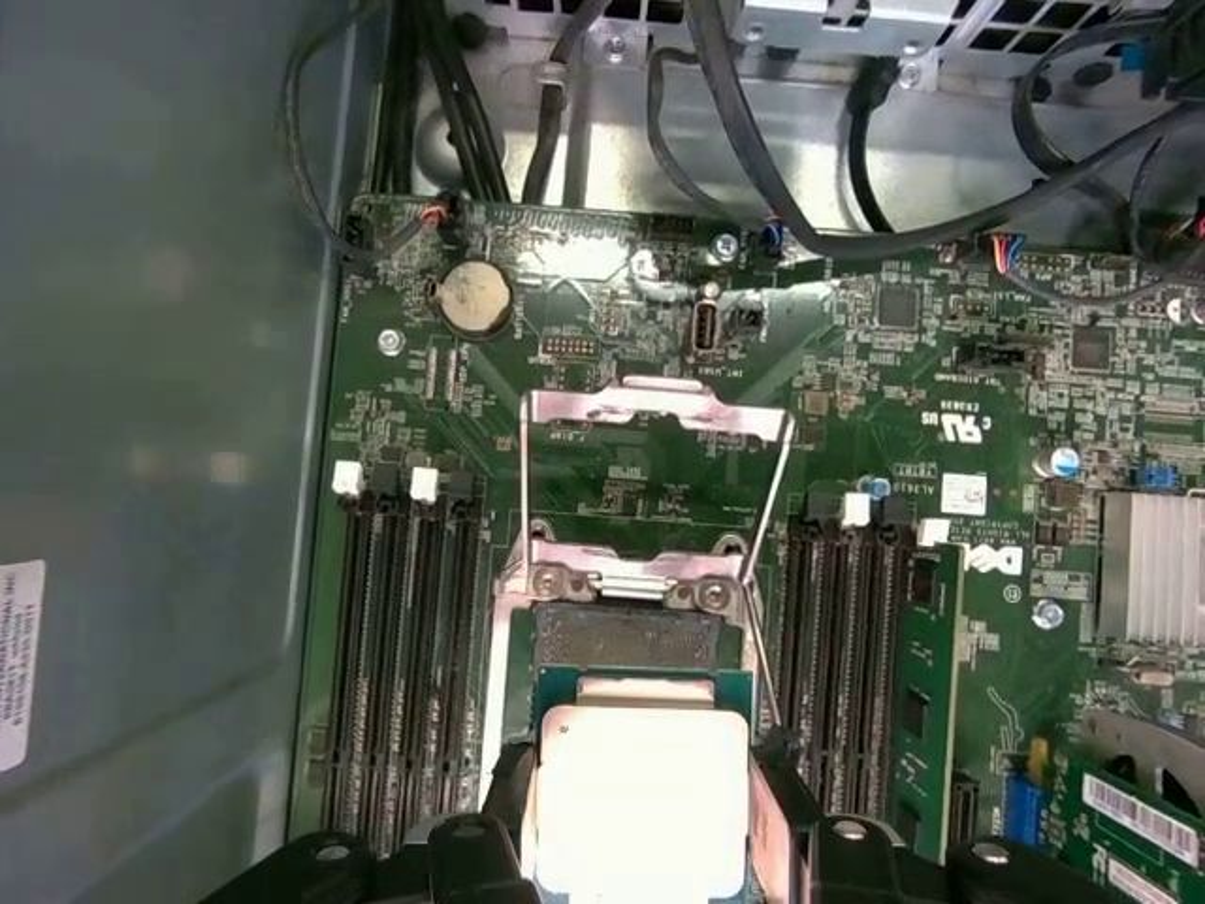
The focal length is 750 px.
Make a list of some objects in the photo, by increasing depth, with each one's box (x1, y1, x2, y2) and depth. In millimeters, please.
black cable: [685, 0, 1205, 260], 171 mm
black cable: [282, 0, 424, 262], 180 mm
black memory slot: [435, 501, 480, 812], 206 mm
black memory slot: [322, 503, 375, 832], 207 mm
silver heatsink: [1098, 493, 1205, 648], 207 mm
metal CPU socket bracket: [480, 377, 796, 795], 207 mm
black cable: [1011, 13, 1165, 228], 207 mm
black memory slot: [362, 503, 409, 853], 209 mm
black memory slot: [834, 529, 877, 814], 209 mm
black memory slot: [397, 499, 446, 831], 209 mm
black memory slot: [868, 527, 908, 814], 209 mm
black memory slot: [811, 524, 853, 810], 209 mm
black memory slot: [778, 518, 813, 733], 211 mm
green expansion card: [292, 203, 1205, 857], 215 mm
black cable: [845, 56, 898, 234], 227 mm
black cable: [414, 0, 510, 202], 230 mm
black cable: [522, 0, 612, 203], 234 mm
black cable: [369, 4, 414, 194], 234 mm
black cable: [382, 4, 422, 194], 234 mm

